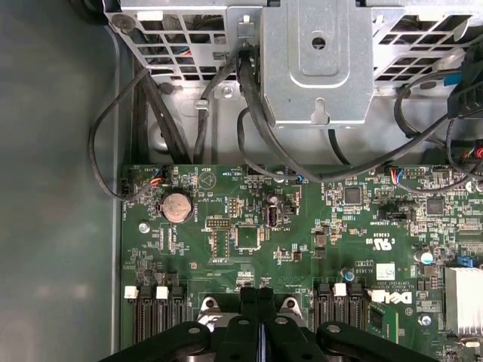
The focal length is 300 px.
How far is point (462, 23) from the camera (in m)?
0.146
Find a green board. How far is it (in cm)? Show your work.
Position in the image: (361, 225)
Opposite edges: (122, 220), (443, 269)
Size in the image = √((443 − 122)² + (269 − 220)²) = 325 px
Actual size ≈ 22.7 cm
Depth = focal length × actual size / size in the image = 300 × 22.7 / 325 = 21.0 cm
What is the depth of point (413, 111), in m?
0.226
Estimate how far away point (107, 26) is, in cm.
19.3
